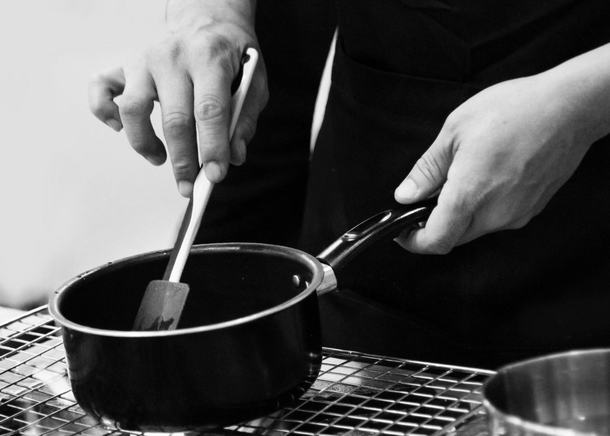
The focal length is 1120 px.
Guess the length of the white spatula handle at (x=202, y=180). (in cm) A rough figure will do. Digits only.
17

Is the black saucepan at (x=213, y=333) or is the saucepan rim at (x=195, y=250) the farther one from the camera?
saucepan rim

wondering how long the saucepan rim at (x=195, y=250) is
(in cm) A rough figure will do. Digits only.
17

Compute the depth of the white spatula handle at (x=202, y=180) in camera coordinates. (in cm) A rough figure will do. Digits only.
78

